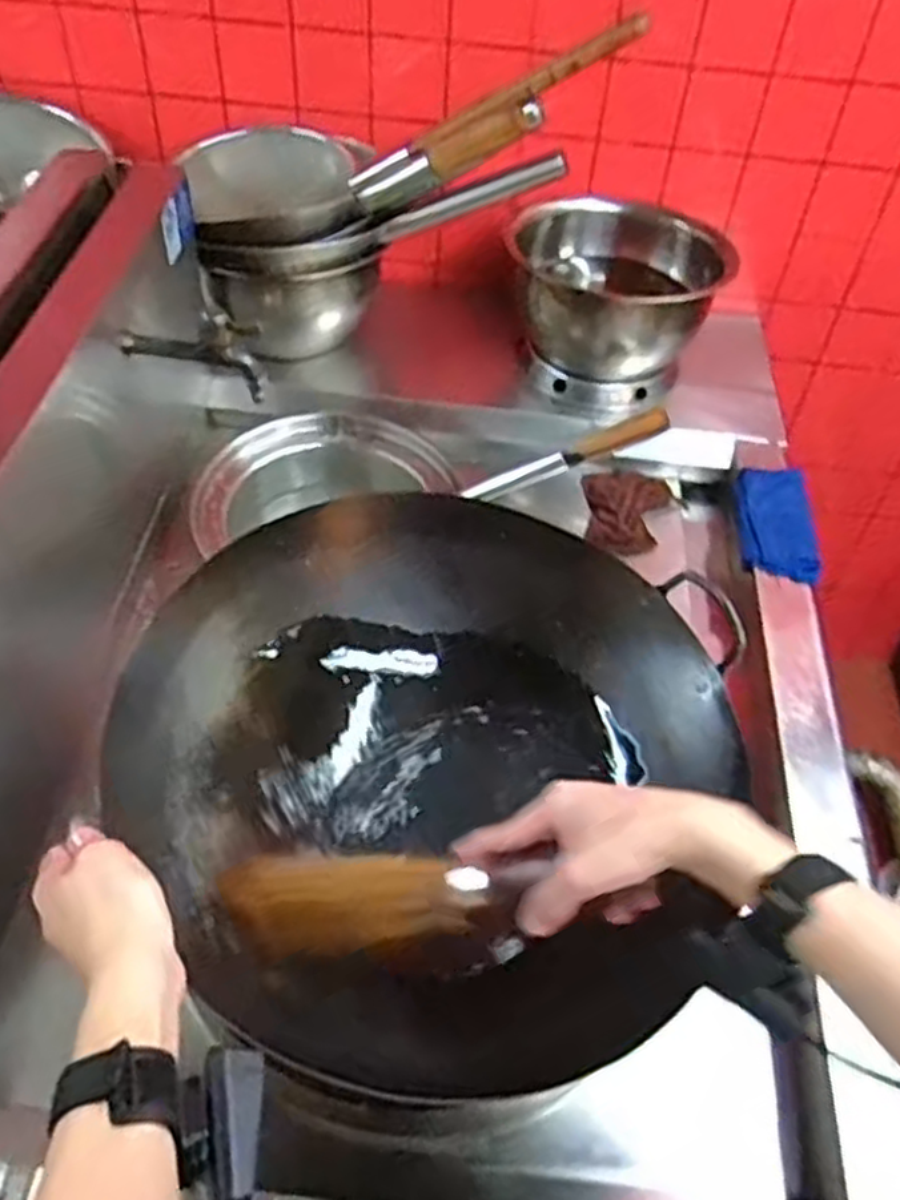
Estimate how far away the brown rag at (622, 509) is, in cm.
118.0
